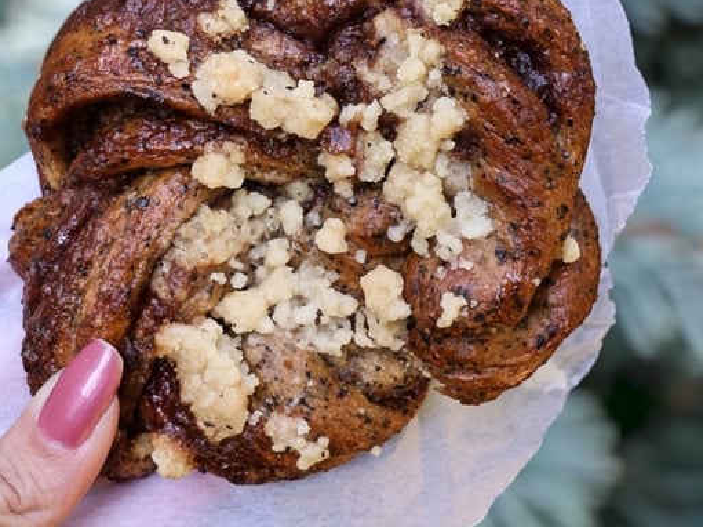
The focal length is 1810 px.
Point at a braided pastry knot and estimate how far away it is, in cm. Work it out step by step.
Pixel: (308, 196)
Opposite edges: (26, 337), (585, 64)
Apparent size = √((585 - 26)² + (337 - 64)²) = 622 px
Actual size ≈ 10.2 cm
Distance from the camera = focal length × actual size / apparent size = 1810 × 10.2 / 622 = 29.7 cm
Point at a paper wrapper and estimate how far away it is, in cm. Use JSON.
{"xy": [361, 487], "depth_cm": 32.1}
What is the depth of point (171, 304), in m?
0.301
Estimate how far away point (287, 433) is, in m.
0.303
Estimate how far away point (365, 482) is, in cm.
32.2
